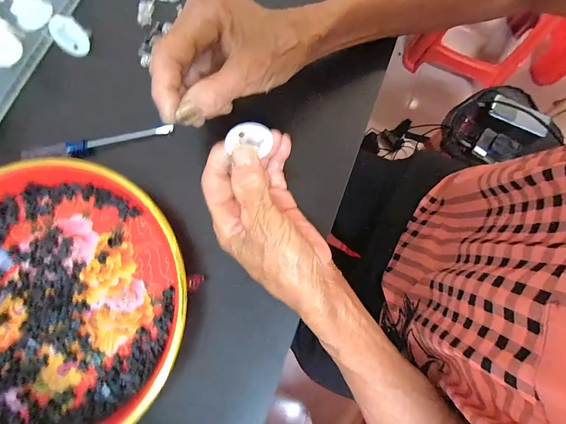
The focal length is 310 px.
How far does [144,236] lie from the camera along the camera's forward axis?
258mm

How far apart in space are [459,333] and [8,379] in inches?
13.66

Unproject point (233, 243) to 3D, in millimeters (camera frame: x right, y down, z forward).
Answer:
(-34, 22, 215)

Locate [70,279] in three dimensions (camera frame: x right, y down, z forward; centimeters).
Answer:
(-17.4, 5.5, 25.1)

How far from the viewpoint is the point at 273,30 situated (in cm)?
20.7

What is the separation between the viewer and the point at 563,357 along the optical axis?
0.526 feet

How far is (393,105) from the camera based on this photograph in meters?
1.254

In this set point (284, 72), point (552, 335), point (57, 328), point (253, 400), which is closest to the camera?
point (552, 335)

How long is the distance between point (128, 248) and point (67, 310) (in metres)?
0.065

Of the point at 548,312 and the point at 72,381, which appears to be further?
the point at 72,381

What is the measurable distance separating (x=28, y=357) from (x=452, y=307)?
0.339m

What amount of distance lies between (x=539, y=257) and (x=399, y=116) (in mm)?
1194

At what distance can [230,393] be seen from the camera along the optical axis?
48.6 centimetres

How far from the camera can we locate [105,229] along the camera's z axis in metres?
0.260

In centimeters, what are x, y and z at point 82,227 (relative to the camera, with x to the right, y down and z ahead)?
(-17.0, 1.3, 26.1)

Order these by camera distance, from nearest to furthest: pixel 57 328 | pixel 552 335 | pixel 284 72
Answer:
1. pixel 552 335
2. pixel 284 72
3. pixel 57 328

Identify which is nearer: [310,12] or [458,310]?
[310,12]

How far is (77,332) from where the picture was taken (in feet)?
0.797

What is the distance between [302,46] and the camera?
0.217 meters

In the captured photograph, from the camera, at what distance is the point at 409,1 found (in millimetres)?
245

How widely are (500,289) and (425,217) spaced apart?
0.637 ft

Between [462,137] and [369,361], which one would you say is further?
[462,137]

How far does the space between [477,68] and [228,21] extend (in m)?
1.094
